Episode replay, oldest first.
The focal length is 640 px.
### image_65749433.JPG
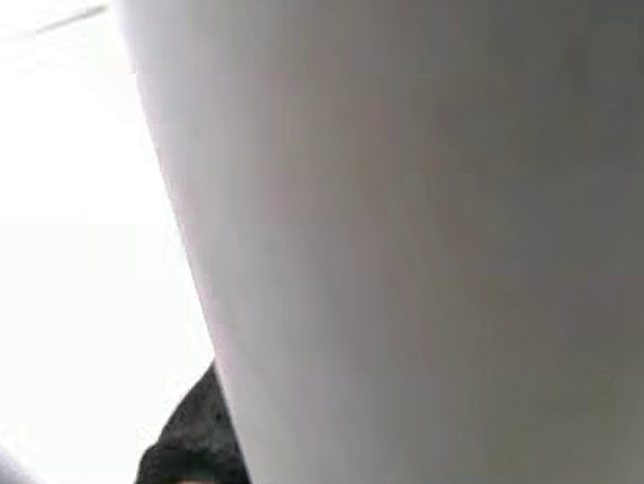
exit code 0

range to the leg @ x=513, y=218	3.9 centimeters
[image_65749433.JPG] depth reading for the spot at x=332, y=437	5.4 centimeters
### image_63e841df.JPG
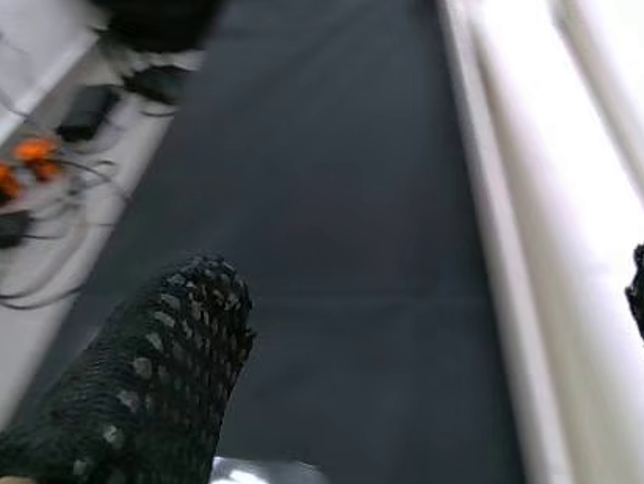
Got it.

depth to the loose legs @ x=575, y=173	18.4 centimeters
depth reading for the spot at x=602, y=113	20.9 centimeters
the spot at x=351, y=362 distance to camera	21.0 centimeters
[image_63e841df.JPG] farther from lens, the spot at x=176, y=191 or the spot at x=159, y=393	The spot at x=176, y=191
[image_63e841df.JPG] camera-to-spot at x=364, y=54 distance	33.9 centimeters
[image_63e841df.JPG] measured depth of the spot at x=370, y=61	33.2 centimeters
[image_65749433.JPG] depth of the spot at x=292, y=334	4.9 centimeters
